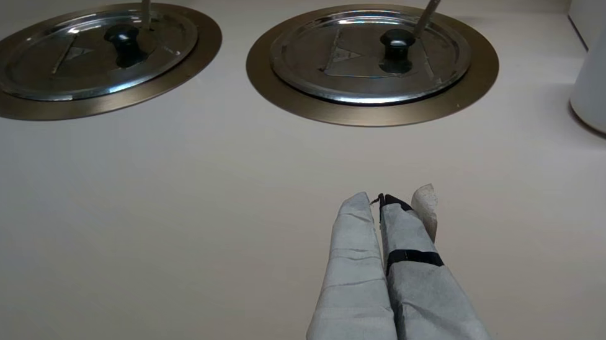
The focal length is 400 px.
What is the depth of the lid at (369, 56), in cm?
46.0
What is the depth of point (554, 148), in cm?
35.3
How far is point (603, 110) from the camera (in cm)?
35.5
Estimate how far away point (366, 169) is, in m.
0.341
